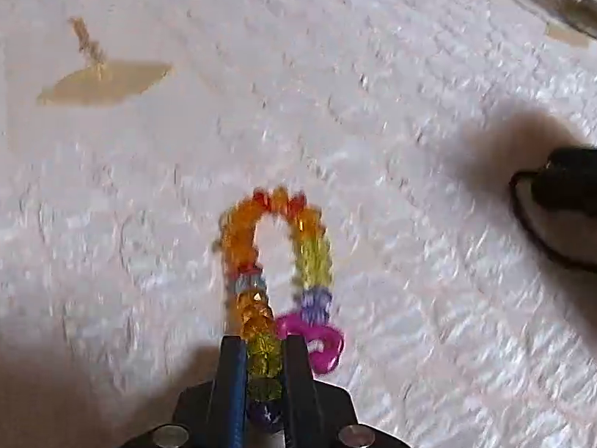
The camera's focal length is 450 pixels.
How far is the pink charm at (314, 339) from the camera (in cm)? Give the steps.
Actual size ≈ 2.2 cm
Opposite edges: (288, 313), (337, 362)
Apparent size = √((337 - 288)² + (362 - 313)²) = 69 px
Distance from the camera = focal length × actual size / apparent size = 450 × 2.2 / 69 = 14.3 cm
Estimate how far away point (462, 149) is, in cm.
19.8
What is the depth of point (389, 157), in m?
0.191
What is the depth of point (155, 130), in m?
0.193
